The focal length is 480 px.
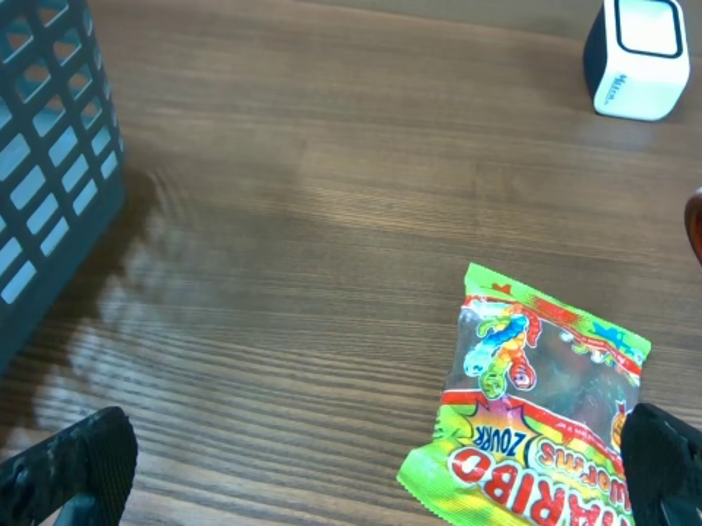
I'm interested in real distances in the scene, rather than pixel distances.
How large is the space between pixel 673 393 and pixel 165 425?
13.32 inches

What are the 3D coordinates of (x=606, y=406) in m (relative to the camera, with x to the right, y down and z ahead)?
(0.158, 0.089, 0.282)

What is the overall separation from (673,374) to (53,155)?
1.431 feet

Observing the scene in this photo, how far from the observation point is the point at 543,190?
432mm

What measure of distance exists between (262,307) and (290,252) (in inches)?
2.09

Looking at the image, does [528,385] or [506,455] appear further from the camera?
[528,385]

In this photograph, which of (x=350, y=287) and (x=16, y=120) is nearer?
(x=16, y=120)

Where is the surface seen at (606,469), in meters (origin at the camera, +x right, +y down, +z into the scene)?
(0.145, 0.117, 0.257)

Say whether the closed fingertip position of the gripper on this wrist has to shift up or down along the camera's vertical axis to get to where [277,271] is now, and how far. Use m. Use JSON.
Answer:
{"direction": "up", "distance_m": 0.028}

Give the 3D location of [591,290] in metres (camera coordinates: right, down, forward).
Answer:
(0.193, 0.022, 0.366)

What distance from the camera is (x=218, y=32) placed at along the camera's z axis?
0.564 m

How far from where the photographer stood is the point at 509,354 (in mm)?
290

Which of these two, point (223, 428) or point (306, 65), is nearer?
point (223, 428)

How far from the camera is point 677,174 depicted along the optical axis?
45.6 centimetres

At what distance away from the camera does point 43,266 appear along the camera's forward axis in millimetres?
310

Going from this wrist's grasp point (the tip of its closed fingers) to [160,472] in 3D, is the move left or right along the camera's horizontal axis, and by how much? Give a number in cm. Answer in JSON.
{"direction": "left", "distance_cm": 11.4}

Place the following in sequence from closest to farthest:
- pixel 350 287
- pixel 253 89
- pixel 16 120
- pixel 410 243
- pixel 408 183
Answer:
1. pixel 16 120
2. pixel 350 287
3. pixel 410 243
4. pixel 408 183
5. pixel 253 89

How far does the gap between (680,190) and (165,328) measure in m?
0.476

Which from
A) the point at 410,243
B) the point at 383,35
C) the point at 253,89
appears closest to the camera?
the point at 410,243

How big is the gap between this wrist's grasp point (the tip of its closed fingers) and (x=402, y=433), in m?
0.214

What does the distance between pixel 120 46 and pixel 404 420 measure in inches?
19.82

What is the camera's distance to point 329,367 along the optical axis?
31.9 centimetres

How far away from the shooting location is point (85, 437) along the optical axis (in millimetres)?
81

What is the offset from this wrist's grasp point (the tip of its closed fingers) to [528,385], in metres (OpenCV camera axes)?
(0.101, 0.039, 0.181)

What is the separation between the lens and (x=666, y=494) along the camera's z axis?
0.076 m

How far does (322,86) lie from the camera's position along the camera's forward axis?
1.673 ft

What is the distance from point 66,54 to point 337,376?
26.1cm
